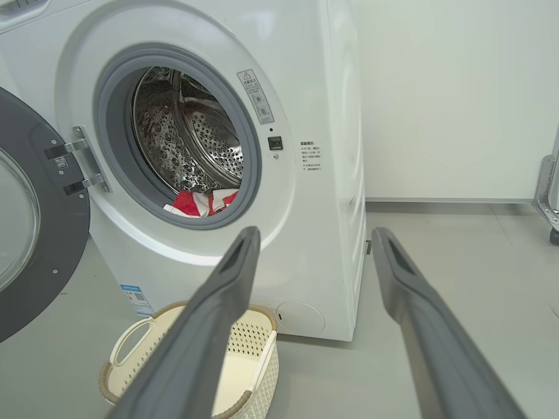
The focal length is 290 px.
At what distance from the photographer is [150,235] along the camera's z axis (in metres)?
0.664

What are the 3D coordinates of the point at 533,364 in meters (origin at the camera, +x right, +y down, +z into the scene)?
(0.520, 0.317, 0.512)

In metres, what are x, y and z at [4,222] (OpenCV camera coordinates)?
(-0.448, 0.022, 0.494)

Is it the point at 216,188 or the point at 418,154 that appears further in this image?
the point at 418,154

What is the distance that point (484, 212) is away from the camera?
41.58 inches

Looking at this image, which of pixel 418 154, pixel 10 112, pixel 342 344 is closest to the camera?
pixel 10 112

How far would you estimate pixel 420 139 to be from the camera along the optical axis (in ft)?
3.129

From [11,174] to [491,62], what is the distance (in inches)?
44.85

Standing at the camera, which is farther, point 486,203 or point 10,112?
point 486,203

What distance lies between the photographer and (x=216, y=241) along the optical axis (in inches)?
24.09

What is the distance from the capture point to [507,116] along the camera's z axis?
83.7cm

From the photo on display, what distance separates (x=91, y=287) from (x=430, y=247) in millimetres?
1192

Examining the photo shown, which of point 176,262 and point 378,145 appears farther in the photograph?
point 378,145

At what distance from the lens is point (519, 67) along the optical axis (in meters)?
0.770

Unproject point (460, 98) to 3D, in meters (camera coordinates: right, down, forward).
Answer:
(0.556, -0.343, 0.857)

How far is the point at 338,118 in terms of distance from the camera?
0.439 meters

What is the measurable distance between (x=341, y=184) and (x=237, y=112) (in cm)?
20.1

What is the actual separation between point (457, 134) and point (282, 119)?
29.33 inches

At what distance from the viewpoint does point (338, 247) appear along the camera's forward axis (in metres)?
0.506

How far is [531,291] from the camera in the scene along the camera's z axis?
67.6 centimetres

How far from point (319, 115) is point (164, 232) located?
0.427 metres

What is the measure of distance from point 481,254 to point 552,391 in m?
0.451

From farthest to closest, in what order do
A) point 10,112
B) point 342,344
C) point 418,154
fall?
point 418,154, point 342,344, point 10,112
